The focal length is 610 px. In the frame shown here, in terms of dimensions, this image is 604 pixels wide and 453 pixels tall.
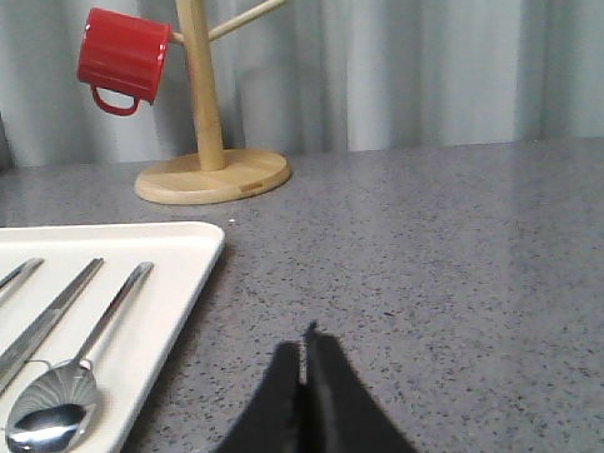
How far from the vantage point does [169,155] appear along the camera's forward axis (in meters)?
0.687

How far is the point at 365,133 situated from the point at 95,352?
1.350 feet

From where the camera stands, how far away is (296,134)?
26.53 inches

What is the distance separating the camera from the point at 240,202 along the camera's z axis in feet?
1.750

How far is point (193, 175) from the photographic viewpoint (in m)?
0.580

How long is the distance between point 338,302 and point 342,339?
4.0 centimetres

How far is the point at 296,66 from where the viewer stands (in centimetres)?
64.7

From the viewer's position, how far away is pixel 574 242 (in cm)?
41.2

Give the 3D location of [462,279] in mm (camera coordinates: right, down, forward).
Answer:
(97, 32, 374)

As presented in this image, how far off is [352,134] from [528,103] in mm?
183

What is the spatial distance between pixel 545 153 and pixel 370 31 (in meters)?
0.210

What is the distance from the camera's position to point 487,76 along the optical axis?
63.1 cm

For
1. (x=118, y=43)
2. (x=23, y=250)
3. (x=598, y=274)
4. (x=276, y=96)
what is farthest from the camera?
(x=276, y=96)

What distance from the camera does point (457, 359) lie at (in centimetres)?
29.8

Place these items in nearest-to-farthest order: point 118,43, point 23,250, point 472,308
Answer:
1. point 472,308
2. point 23,250
3. point 118,43

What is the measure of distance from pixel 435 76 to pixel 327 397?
0.594 meters

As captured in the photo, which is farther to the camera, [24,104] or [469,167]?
[24,104]

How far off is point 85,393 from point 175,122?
44.7 cm

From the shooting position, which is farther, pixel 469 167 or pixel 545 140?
pixel 545 140

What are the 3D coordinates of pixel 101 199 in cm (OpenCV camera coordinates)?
(-18.4, -2.5, 56.6)

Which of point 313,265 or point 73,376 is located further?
point 313,265

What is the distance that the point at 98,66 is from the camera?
51.4 centimetres

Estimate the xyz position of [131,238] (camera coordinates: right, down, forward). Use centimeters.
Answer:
(-12.7, 0.9, 45.8)
